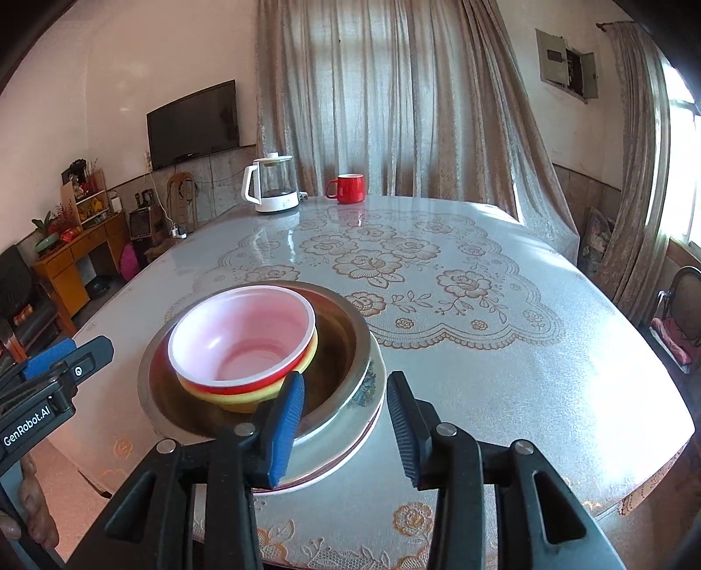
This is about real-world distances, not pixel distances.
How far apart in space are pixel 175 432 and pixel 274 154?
77.3 cm

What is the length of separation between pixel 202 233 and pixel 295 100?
1.543m

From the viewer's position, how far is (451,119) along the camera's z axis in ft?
4.580

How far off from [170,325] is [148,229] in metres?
2.611

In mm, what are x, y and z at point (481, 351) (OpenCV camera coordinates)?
(148, 49, 262)

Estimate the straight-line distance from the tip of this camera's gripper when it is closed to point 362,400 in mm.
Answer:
51

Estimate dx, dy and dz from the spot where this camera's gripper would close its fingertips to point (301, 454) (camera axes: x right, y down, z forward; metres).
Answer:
(-0.027, 0.051, 0.012)

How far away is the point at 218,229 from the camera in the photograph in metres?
0.659

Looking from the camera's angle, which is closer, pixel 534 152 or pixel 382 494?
pixel 382 494

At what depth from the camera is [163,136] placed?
5.391 feet

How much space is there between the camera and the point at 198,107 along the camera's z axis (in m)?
1.523

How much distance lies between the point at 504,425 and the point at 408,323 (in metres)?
0.161

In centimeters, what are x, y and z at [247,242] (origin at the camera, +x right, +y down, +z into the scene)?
(-21.2, -14.1, 55.4)

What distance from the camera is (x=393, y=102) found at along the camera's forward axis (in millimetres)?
1444

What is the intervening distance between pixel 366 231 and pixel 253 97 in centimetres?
187.6

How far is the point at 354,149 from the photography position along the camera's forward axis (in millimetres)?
1682

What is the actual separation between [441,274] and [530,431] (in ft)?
0.921

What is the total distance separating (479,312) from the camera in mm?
320

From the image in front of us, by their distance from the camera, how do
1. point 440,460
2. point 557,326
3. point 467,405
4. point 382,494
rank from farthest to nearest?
point 557,326 → point 467,405 → point 382,494 → point 440,460

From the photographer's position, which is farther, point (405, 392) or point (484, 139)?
point (484, 139)

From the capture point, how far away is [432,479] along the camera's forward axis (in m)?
0.064

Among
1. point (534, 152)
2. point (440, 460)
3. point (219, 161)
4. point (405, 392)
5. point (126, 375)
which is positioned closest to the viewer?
point (440, 460)

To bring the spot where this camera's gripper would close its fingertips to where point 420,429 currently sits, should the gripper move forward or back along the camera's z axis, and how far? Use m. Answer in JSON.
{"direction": "back", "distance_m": 0.052}

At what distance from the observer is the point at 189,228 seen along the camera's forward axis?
2083mm

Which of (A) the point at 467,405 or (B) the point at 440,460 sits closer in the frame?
(B) the point at 440,460

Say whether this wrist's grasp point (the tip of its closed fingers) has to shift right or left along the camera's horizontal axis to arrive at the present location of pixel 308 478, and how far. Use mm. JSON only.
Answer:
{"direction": "left", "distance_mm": 22}

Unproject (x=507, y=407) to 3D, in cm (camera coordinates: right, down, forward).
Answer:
(14.8, 9.1, 20.0)
